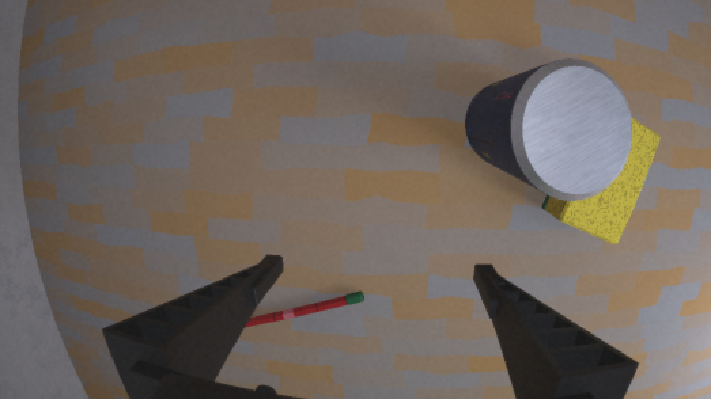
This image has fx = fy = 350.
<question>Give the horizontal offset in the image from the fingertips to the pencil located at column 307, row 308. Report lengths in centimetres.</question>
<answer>6.9 to the left</answer>
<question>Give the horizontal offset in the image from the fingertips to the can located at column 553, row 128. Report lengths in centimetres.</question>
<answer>7.7 to the right</answer>
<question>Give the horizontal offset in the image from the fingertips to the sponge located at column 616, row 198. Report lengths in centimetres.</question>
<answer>17.4 to the right</answer>
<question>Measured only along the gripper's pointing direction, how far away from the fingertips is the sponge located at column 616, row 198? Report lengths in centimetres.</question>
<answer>7.8</answer>
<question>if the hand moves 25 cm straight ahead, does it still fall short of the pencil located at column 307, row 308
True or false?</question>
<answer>false</answer>
